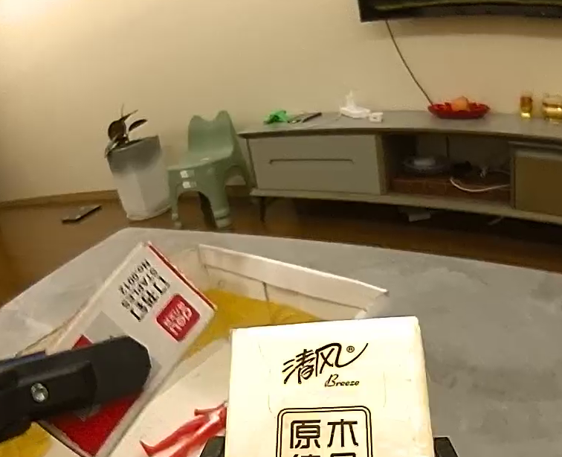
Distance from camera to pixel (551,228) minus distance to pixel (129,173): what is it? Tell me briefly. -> Just about -0.96 m.
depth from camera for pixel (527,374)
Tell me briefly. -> About 0.36 m.
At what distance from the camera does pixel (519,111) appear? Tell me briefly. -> Depth: 1.56 m.
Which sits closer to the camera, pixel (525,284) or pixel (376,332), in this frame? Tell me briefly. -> Pixel (376,332) is closer to the camera.
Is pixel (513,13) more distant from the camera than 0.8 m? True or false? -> true
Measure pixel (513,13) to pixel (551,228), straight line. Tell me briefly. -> Somewhere around 0.82 m.
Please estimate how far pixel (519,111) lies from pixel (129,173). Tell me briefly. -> Looks like 1.97 m.
